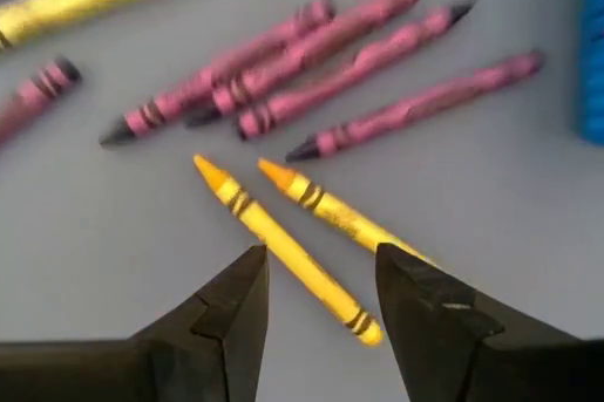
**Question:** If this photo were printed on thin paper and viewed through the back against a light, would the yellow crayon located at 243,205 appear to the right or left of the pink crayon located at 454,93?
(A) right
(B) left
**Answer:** A

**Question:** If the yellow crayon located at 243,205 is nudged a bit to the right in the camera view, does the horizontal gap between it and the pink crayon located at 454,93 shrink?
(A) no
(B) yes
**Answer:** B

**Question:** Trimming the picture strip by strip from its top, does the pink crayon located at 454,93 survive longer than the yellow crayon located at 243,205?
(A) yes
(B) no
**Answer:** B

